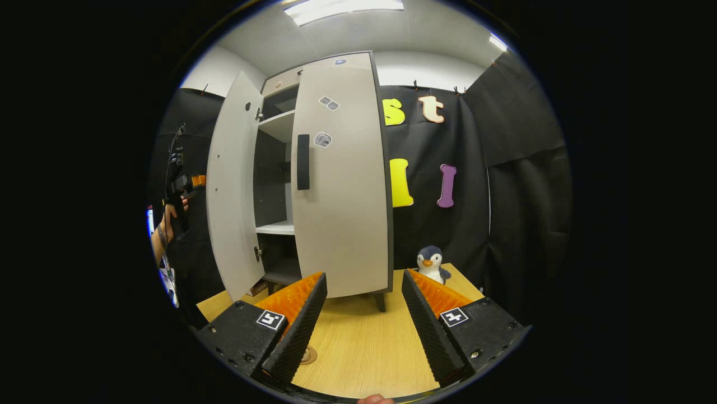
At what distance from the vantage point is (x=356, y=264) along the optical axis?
42.1 centimetres

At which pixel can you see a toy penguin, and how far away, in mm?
(431, 264), 514 mm

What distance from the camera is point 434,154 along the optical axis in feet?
2.876

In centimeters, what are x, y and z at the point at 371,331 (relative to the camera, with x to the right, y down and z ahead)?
(3.5, 37.6, 36.9)

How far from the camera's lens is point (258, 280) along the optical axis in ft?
1.898

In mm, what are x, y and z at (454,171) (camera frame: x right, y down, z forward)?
(583, -302, 883)

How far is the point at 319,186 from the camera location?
391 mm

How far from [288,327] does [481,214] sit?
1.186 meters

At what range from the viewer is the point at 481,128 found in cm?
75.6

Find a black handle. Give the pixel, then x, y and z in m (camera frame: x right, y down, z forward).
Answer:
[303, 161], at (-0.129, -0.143, 0.366)

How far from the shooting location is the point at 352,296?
58.1 cm

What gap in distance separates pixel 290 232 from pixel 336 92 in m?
0.538

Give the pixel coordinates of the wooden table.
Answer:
(364, 347)

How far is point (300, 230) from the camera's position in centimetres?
39.2

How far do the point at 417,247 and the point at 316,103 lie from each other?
956 millimetres

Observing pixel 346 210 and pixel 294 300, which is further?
pixel 346 210

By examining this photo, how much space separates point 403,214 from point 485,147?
82.4 centimetres

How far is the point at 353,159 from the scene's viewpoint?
0.403m

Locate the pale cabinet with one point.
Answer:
(313,72)

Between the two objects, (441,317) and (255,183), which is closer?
(441,317)

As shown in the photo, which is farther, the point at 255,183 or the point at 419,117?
the point at 419,117
